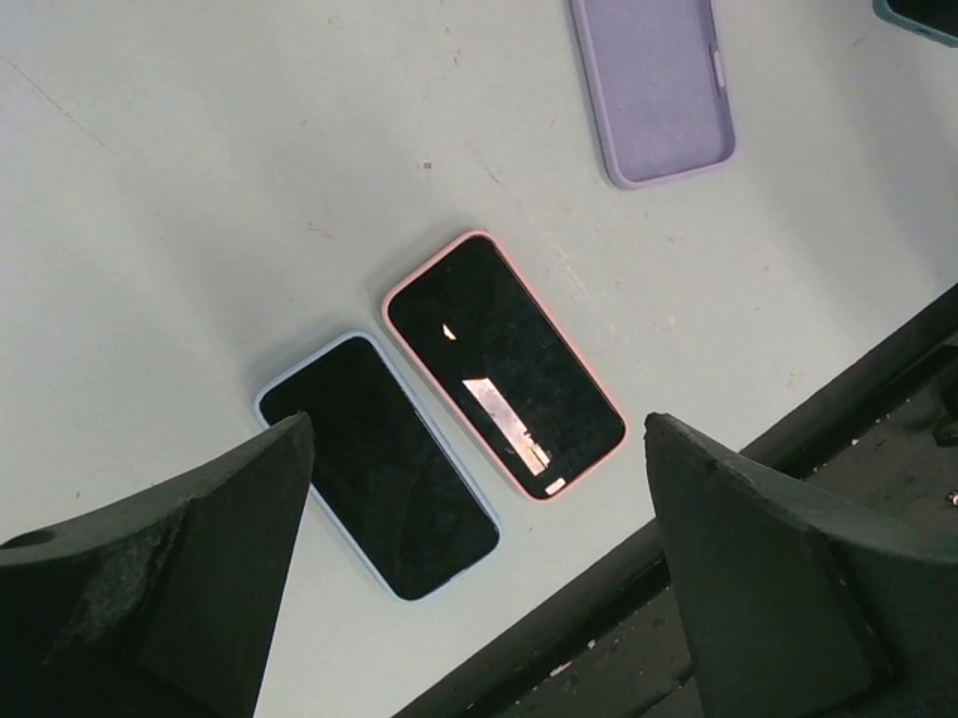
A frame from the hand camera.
Question: Is 0.53 metres more than the distance from the fingertips to the lilac phone case at [650, 51]? (yes/no)
Answer: yes

